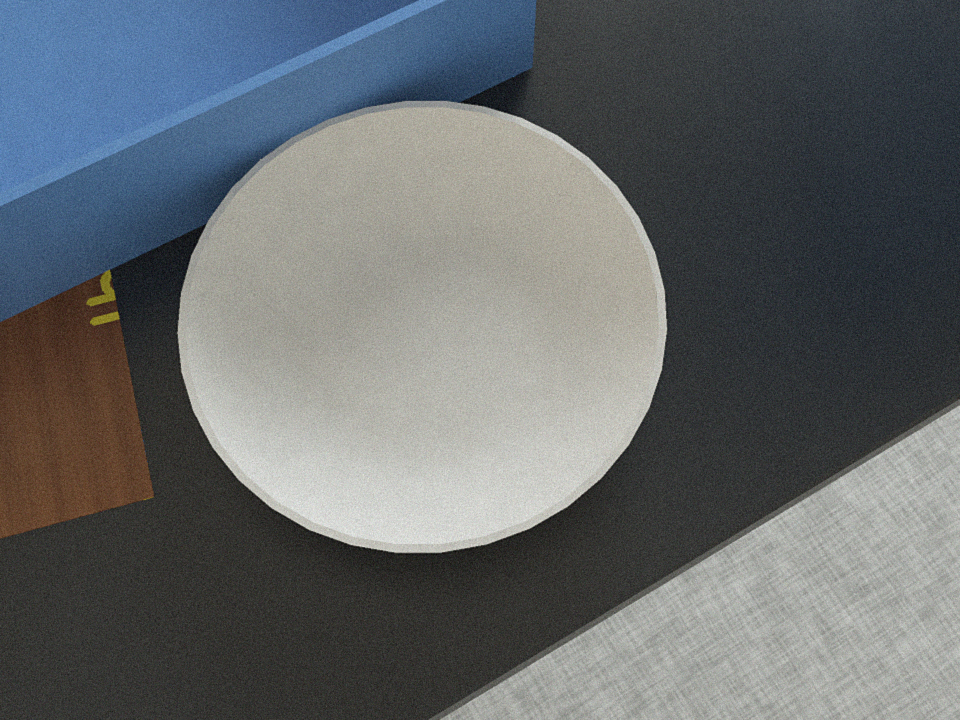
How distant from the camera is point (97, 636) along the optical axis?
467mm

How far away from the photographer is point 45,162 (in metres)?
0.53

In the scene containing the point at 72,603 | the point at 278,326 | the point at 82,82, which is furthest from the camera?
the point at 82,82

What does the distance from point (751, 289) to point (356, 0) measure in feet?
0.72

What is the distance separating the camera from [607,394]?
47.9 centimetres

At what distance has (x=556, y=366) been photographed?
49.8 centimetres

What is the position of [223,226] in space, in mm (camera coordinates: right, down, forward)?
(-101, -53, 491)

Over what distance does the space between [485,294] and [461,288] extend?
0.034ft

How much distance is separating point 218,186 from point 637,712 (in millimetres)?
971

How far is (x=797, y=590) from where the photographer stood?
1369 mm

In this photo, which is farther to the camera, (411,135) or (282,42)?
(282,42)

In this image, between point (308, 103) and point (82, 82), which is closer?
point (308, 103)

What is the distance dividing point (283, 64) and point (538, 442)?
17.3 centimetres

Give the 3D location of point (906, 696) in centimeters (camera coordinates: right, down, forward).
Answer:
(45.6, 35.9, 132.9)

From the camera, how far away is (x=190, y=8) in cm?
56.1

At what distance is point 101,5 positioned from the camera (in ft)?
1.84

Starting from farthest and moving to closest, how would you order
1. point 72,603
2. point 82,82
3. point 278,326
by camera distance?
point 82,82 → point 278,326 → point 72,603

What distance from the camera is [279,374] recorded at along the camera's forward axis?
494mm

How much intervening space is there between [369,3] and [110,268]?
16.7 centimetres

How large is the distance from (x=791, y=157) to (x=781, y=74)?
4.2cm

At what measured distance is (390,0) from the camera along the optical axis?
1.843 ft

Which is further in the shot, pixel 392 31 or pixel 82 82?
pixel 82 82

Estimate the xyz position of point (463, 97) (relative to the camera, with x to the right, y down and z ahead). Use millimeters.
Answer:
(-7, -115, 545)
